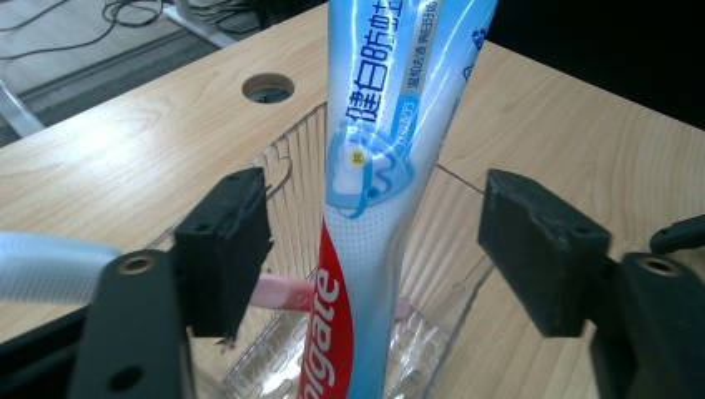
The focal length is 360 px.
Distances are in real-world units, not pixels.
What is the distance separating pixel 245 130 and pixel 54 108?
1.203 m

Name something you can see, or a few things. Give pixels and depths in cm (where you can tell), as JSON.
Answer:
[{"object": "clear plastic cup", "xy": [433, 333]}, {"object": "Colgate toothpaste tube", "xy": [389, 165], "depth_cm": 11.7}]

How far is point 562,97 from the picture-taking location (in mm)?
372

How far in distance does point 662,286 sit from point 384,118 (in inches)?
3.18

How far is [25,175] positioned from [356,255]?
0.902 feet

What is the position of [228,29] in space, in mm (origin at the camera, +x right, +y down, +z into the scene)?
(-509, -702, 1475)

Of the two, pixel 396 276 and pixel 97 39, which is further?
pixel 97 39

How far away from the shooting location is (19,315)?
0.198 meters

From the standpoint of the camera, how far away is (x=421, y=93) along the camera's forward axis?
4.59 inches

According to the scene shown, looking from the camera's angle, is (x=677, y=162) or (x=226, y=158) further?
(x=677, y=162)

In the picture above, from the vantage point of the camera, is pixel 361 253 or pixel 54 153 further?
pixel 54 153

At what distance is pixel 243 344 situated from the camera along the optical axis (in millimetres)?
196

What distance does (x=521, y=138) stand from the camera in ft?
1.066

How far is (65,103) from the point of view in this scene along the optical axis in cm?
114.3

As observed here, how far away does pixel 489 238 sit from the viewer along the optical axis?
10.1 cm

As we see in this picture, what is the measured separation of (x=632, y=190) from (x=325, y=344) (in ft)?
0.984

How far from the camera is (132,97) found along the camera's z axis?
31.8 centimetres

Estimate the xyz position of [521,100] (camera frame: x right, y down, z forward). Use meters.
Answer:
(0.170, -0.100, 0.362)
